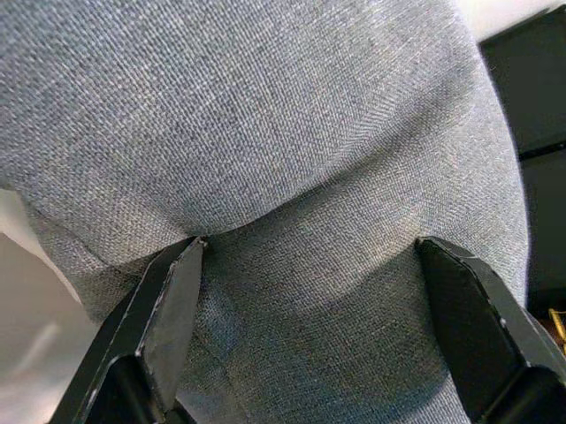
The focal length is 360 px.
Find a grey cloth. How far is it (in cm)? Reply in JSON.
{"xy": [292, 132], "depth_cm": 8.3}
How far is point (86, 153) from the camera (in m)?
0.07
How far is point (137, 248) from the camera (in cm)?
8.8
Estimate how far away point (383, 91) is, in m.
0.09
